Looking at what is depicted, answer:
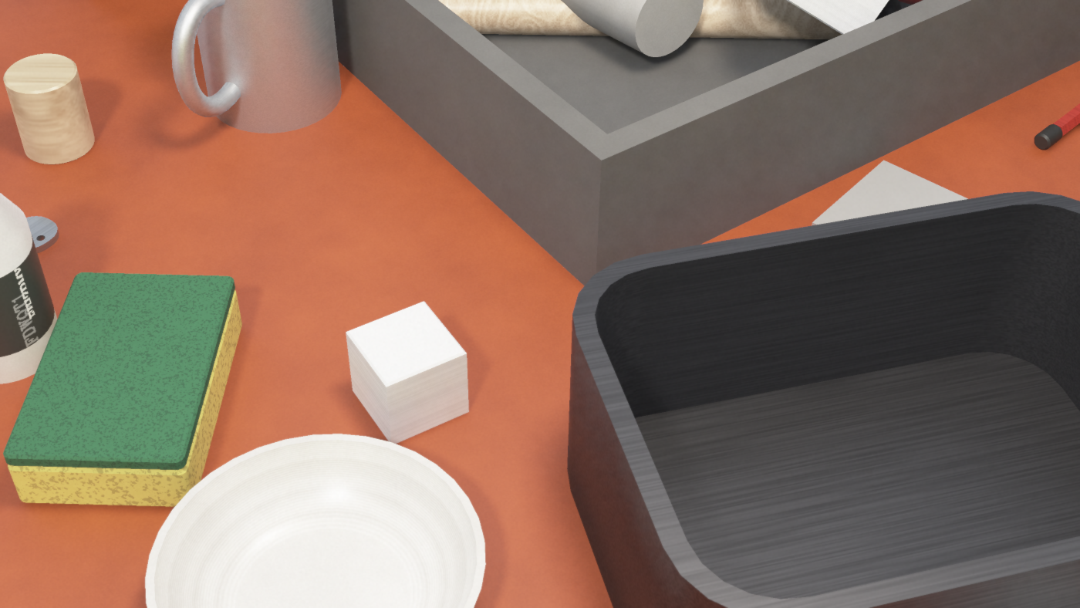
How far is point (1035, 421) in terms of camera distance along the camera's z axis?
22.38 inches

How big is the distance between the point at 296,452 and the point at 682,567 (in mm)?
175

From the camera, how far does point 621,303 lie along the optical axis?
519 mm

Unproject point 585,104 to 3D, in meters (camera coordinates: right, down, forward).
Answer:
(0.024, -0.104, 0.730)

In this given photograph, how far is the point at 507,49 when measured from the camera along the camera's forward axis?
2.520ft

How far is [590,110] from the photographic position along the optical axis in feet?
2.382

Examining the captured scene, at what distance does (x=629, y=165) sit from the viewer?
23.15 inches

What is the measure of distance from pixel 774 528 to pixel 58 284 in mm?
334

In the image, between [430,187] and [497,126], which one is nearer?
[497,126]

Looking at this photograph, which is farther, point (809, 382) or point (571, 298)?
point (571, 298)

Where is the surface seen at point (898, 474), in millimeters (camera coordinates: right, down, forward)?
(140, 67, 547)

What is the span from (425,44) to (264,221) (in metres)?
0.113

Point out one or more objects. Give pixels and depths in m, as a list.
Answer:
- mug (259, 62): 0.685 m
- cylinder (49, 108): 0.671 m

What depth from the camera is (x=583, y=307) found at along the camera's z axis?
1.633 feet

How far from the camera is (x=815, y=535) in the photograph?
0.525 m

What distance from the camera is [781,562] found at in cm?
51.6

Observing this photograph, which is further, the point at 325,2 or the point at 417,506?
the point at 325,2

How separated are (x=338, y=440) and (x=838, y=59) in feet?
0.939
